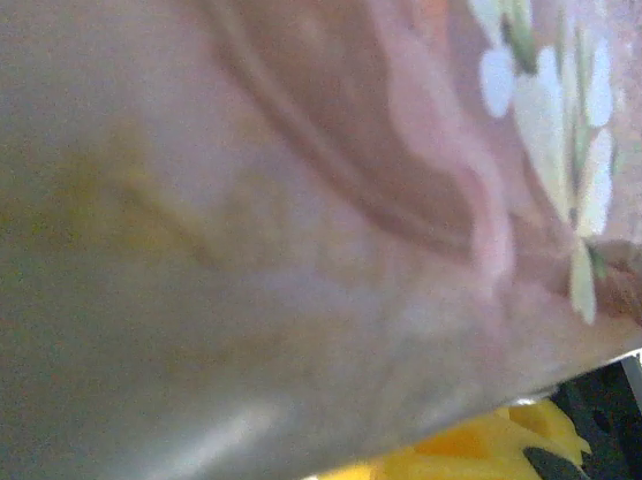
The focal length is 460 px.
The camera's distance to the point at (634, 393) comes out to 124 mm.
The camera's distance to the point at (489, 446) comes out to 64 mm.
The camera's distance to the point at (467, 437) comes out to 67 mm.
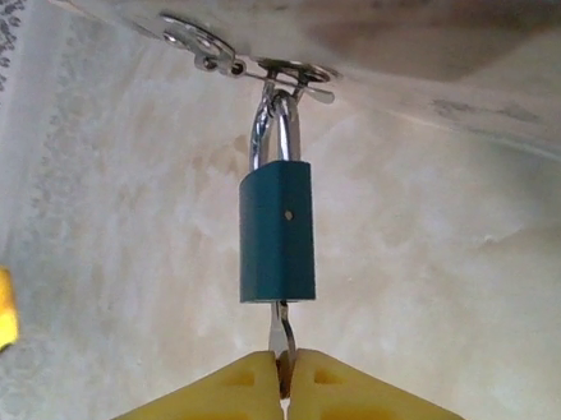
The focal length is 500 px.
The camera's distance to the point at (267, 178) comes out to 89 mm.
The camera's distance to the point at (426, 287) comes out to 129 mm.
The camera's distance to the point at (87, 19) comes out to 500 mm.
